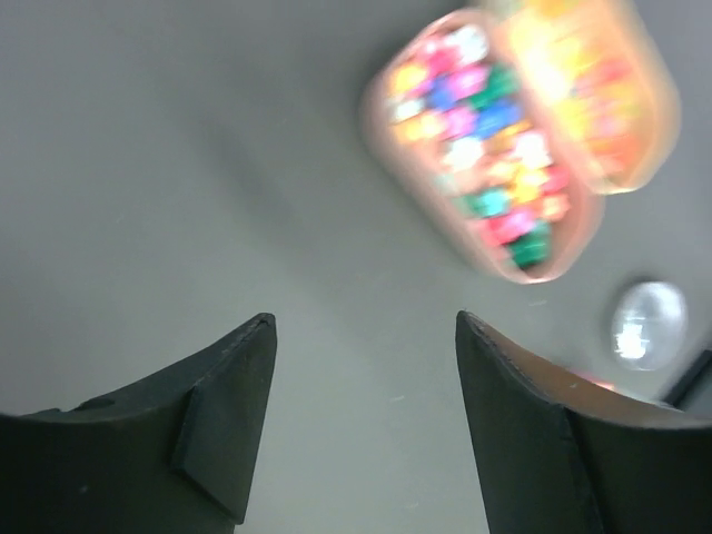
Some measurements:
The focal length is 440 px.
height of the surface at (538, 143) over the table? It's 20 millimeters up.
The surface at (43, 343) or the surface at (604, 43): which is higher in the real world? It's the surface at (604, 43).
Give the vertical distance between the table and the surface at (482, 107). It's 20 millimeters up.
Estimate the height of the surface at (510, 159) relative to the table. Its height is 17 millimeters.
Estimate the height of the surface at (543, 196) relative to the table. Its height is 16 millimeters.
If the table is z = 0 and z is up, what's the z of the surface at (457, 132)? Its height is 17 millimeters.
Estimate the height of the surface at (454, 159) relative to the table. Its height is 15 millimeters.
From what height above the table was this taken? The camera is at 283 millimeters.
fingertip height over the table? I'd estimate 148 millimeters.
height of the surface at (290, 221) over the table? It's 0 millimeters up.
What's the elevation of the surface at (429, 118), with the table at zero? It's 16 millimeters up.
